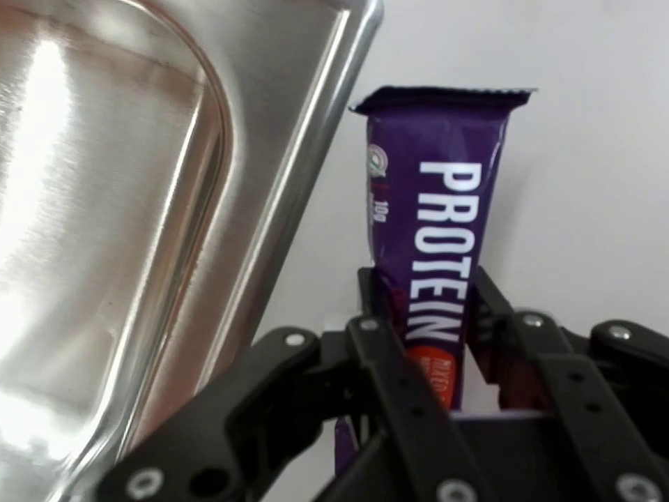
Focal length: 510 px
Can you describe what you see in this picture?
A black gripper is around a purple wrapper with the word PROTEIN on it, above a pale surface beside a shiny metal container.

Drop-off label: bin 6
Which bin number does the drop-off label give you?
The label gives bin 6.

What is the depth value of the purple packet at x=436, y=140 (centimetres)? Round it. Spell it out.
thirteen centimetres

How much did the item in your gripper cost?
I can't tell from the photo.

